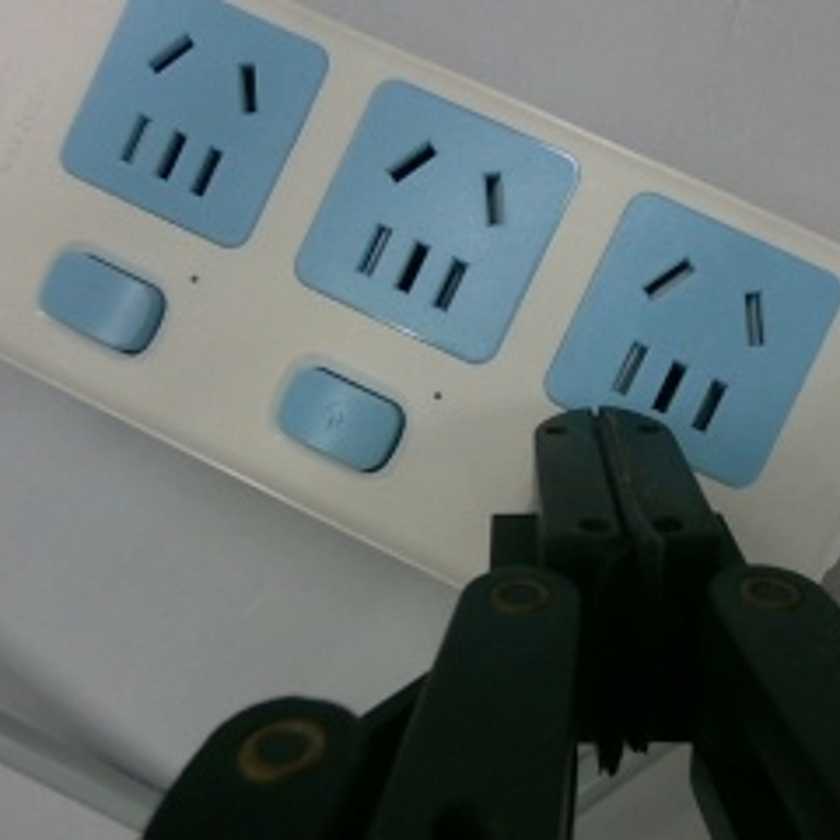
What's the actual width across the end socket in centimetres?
3.3 cm.
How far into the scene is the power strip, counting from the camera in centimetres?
11.5 cm.
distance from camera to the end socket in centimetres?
11.0 cm.
